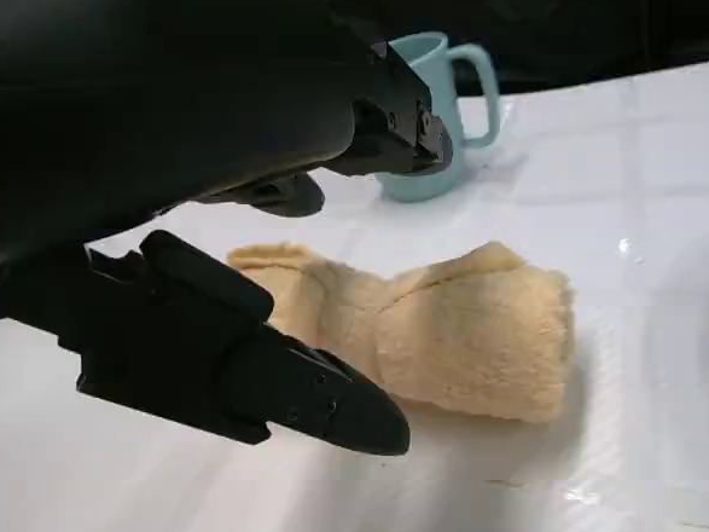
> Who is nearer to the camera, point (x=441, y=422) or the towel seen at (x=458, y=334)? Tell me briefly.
The towel seen at (x=458, y=334), by the look of it.
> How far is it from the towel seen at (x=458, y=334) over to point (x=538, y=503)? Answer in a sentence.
I get 6.8 cm.
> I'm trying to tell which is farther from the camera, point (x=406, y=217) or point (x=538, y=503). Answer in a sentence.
That's point (x=406, y=217).
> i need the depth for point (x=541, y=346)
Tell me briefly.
About 15.8 cm from the camera.
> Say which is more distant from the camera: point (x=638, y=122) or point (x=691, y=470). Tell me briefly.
Farther: point (x=638, y=122)
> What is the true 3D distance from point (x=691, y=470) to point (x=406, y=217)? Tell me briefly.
About 24.2 cm apart.
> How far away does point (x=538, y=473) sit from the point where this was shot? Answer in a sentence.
The camera is 17.6 cm from point (x=538, y=473).
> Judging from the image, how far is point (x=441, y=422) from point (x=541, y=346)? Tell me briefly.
Around 7.1 cm, point to point.
